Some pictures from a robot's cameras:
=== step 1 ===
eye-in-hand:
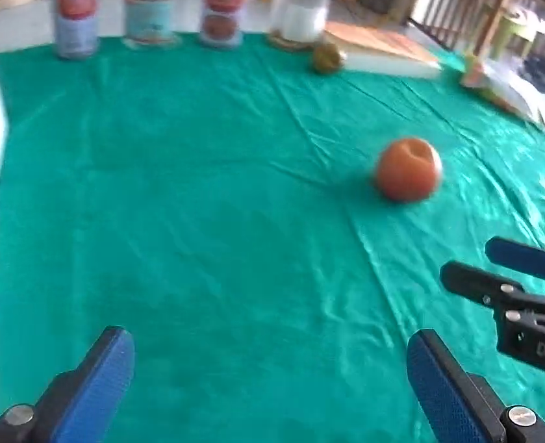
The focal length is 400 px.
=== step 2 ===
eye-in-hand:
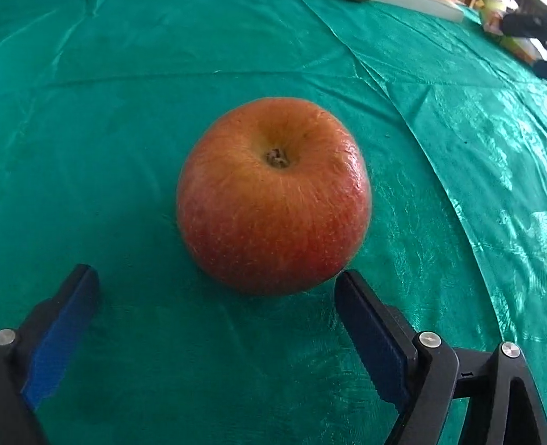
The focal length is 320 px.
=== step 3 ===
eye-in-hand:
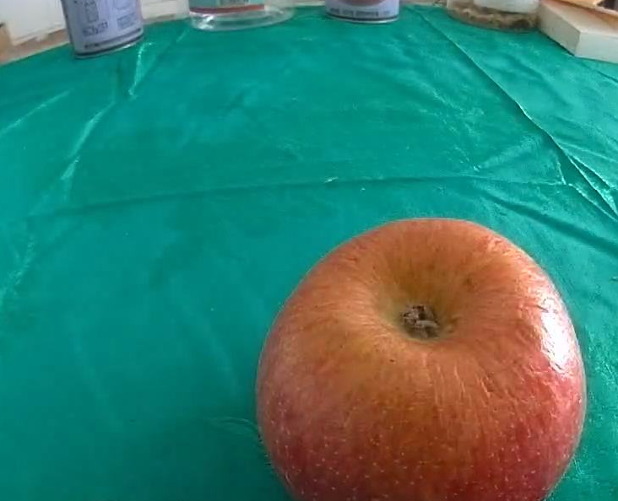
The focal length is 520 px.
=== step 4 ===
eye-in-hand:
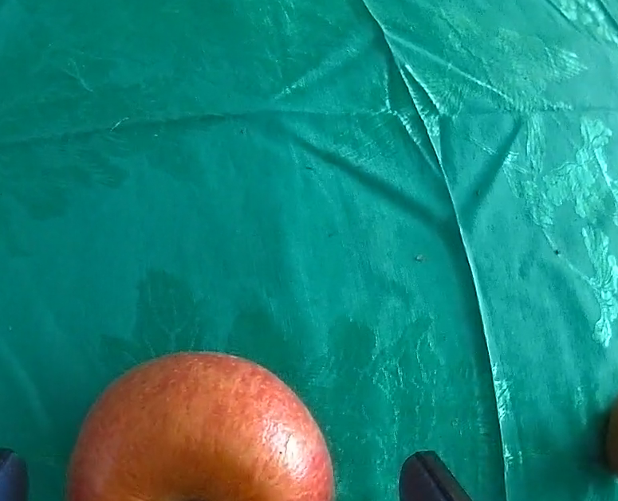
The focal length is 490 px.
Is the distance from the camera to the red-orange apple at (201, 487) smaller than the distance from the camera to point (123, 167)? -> yes
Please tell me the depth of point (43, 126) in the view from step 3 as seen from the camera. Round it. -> 28 cm
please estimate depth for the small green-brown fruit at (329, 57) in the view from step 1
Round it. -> 52 cm
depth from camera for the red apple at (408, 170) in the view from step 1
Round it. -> 36 cm
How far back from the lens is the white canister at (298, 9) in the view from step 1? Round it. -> 54 cm
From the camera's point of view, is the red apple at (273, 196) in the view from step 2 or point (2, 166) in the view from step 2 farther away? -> point (2, 166) in the view from step 2
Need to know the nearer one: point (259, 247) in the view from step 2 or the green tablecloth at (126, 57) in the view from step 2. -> point (259, 247) in the view from step 2
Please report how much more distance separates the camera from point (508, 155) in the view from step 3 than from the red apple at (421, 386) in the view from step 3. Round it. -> 16 cm
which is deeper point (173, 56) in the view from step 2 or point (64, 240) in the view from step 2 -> point (173, 56) in the view from step 2
